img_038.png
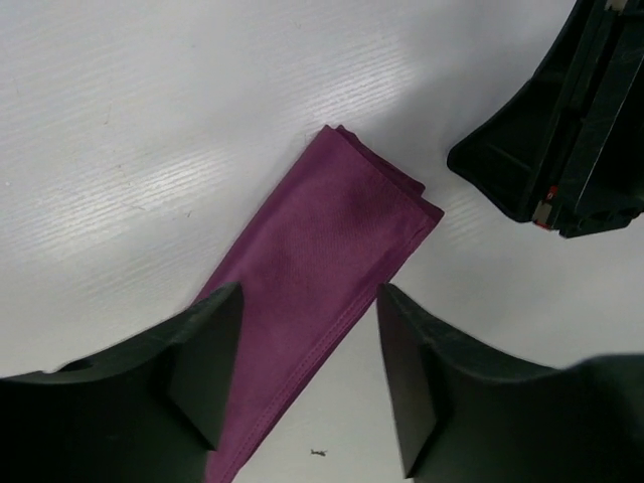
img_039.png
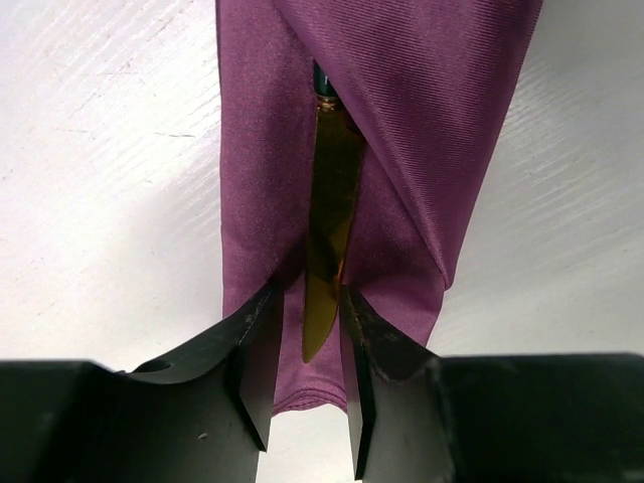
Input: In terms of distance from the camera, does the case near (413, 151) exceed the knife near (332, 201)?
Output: No
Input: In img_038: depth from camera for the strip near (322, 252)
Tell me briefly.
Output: Close to 245 millimeters.
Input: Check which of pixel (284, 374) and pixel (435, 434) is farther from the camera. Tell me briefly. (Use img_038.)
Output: It would be pixel (284, 374).
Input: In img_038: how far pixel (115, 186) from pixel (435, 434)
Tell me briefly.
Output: roughly 241 millimeters
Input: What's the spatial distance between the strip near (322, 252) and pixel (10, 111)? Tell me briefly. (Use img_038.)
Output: Just about 197 millimeters.
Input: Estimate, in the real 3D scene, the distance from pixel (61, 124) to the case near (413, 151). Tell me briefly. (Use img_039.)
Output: Roughly 121 millimeters.
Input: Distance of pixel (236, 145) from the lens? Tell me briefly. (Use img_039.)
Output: 132 millimeters from the camera.
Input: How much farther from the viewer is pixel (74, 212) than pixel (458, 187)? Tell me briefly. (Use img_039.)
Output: Around 27 millimeters deeper.
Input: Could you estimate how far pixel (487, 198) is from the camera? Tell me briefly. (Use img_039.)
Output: Close to 143 millimeters.
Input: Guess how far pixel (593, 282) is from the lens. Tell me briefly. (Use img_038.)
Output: Pixel (593, 282) sits about 299 millimeters away.
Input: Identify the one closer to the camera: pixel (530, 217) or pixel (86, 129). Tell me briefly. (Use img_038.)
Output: It looks like pixel (530, 217) is nearer.
